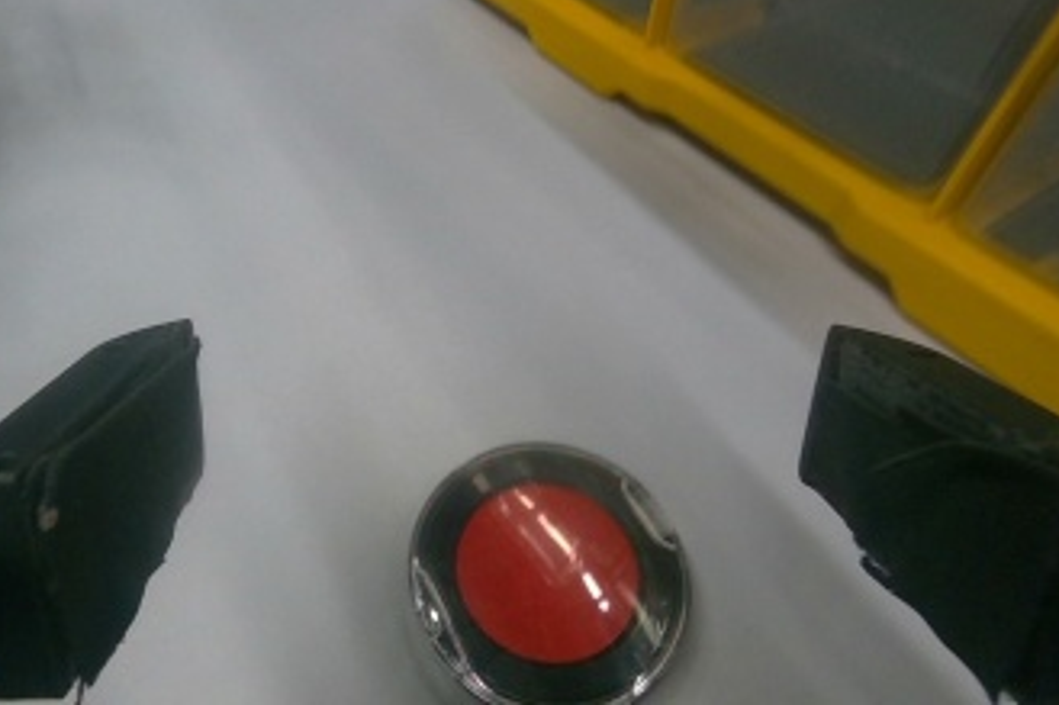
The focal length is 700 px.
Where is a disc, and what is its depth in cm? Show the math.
Location: (548, 571)
Endpoints: (410, 574), (684, 574)
Span in pixels = 684 - 410 = 274 px
Actual span ≈ 6.0 cm
Depth = focal length × actual span / span in pixels = 700 × 6.0 / 274 = 15.3 cm
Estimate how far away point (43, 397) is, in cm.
7.2
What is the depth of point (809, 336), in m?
0.205
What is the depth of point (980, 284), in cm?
18.6
